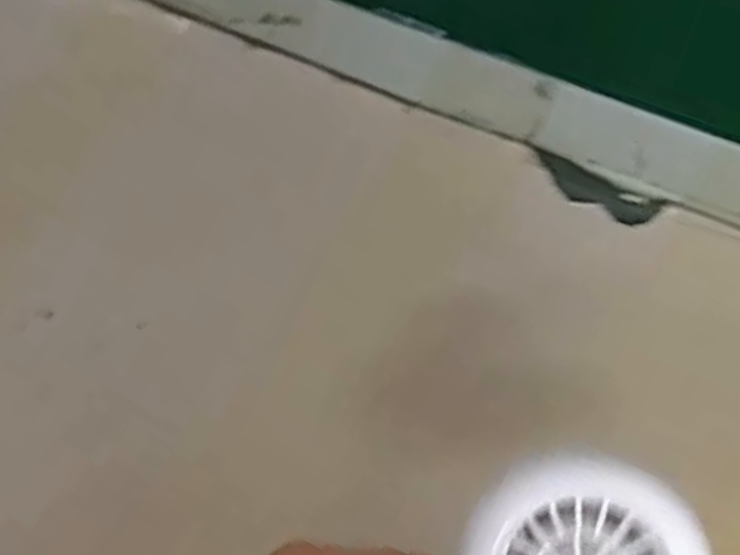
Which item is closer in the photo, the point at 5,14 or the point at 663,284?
the point at 663,284

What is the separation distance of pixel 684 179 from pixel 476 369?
0.129m

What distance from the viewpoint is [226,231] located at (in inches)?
17.05

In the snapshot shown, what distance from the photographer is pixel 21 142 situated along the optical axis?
440mm

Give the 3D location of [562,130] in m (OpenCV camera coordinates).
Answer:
(0.084, -0.064, 0.449)

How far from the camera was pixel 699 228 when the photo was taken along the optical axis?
0.424 metres

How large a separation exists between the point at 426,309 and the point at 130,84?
0.174 meters

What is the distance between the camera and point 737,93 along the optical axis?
535mm

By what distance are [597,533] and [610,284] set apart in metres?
0.202

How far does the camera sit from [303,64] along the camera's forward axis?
46.9 centimetres

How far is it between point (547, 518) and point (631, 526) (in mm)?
19

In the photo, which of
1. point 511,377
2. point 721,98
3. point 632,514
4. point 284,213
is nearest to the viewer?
point 632,514

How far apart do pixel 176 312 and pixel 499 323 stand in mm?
137

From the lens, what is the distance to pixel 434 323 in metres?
0.404

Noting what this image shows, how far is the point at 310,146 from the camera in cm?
44.7

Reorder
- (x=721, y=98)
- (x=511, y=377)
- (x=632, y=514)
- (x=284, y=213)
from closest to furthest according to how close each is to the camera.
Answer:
(x=632, y=514)
(x=511, y=377)
(x=284, y=213)
(x=721, y=98)

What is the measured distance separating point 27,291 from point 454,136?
0.200 meters

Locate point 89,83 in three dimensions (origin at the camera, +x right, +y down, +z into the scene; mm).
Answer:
(-130, -89, 452)

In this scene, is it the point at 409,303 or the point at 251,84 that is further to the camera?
the point at 251,84

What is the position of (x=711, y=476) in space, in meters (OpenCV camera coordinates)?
(0.127, 0.075, 0.367)

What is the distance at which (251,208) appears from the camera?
43.6 centimetres

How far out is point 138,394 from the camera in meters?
0.391

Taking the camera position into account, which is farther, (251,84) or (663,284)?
(251,84)
